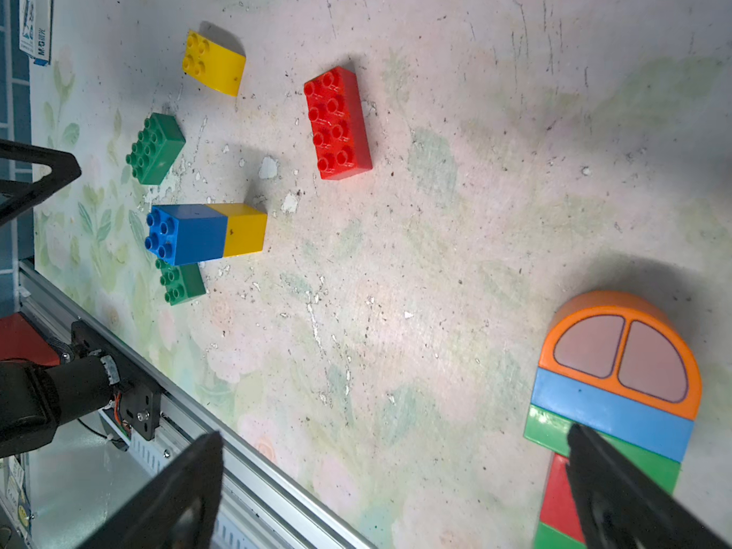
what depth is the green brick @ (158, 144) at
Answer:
Approximately 346 millimeters.
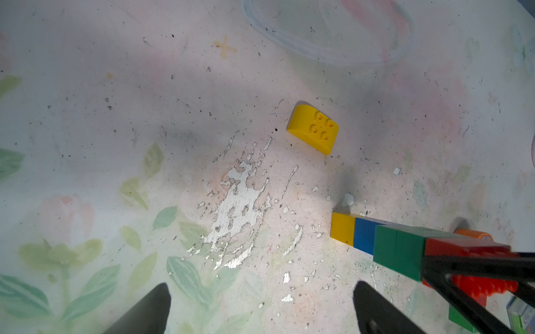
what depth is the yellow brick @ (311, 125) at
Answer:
Approximately 212 millimeters.
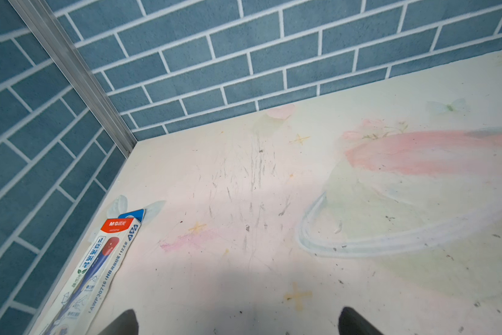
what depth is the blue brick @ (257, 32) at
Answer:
Approximately 359 millimeters.
